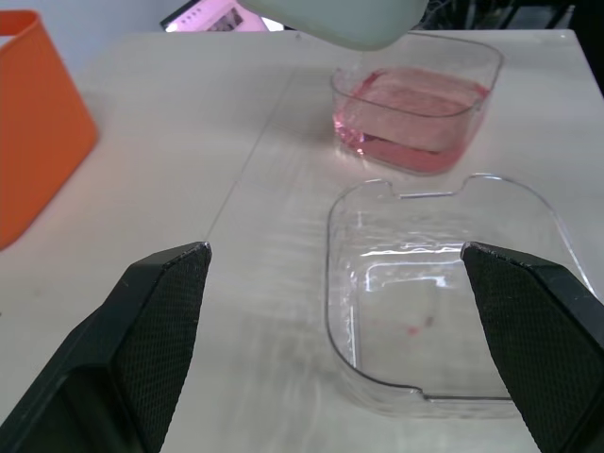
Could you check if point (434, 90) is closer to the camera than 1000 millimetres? yes
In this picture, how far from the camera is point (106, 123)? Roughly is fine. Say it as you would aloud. five hundred eight millimetres
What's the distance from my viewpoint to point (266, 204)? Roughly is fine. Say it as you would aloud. three hundred seventy-three millimetres
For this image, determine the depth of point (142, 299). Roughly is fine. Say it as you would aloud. sixty-five millimetres
